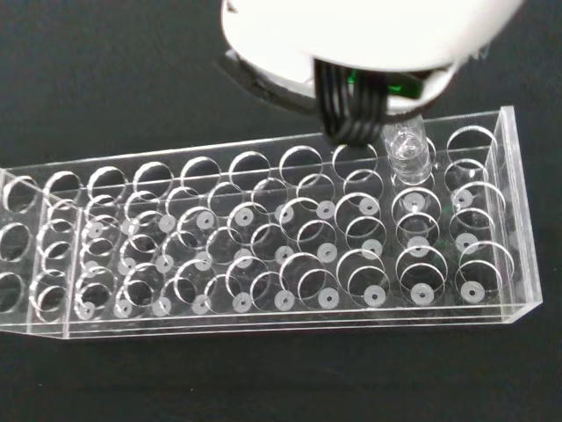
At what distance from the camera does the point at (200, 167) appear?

28.8 centimeters from the camera.

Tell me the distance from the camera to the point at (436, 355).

26.5 centimeters from the camera.

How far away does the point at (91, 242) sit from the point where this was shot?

Its depth is about 32.4 centimeters.

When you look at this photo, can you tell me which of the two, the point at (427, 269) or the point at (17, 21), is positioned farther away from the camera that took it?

Probably the point at (17, 21).

